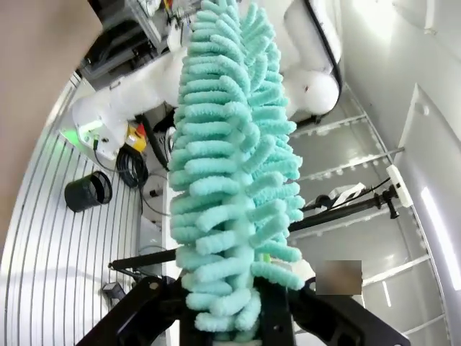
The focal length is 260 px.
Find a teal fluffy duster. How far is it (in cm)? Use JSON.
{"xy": [234, 166], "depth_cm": 10.6}
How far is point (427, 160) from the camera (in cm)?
189.9
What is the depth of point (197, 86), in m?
0.115
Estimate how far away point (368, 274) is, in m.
2.033
